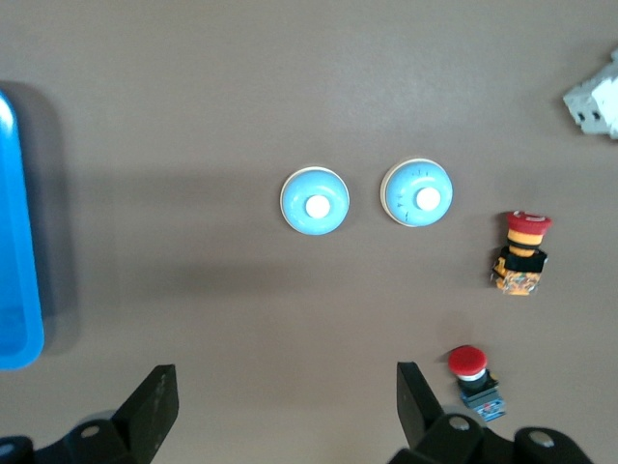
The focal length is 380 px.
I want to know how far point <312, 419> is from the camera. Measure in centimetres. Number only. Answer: 41.7
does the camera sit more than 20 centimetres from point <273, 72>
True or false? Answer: True.
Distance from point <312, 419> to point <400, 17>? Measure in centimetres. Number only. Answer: 41.2
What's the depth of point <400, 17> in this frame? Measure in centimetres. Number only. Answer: 31.7
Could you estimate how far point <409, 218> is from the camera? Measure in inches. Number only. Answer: 13.0
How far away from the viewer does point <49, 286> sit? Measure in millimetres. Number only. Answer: 365
